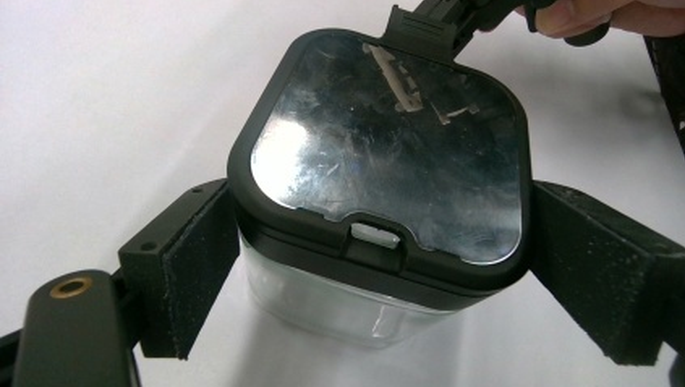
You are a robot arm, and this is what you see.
The z-distance from the camera to the black lid located at column 387, row 151 is 0.10 m.
Between the spot at pixel column 347, row 344 and the spot at pixel column 630, row 140, the more distant from the lens is the spot at pixel column 630, row 140.
Checking the spot at pixel column 305, row 23 against the spot at pixel column 259, row 214, the one with less depth is the spot at pixel column 259, row 214.
The spot at pixel column 17, row 310 lies at roughly 0.13 m from the camera.
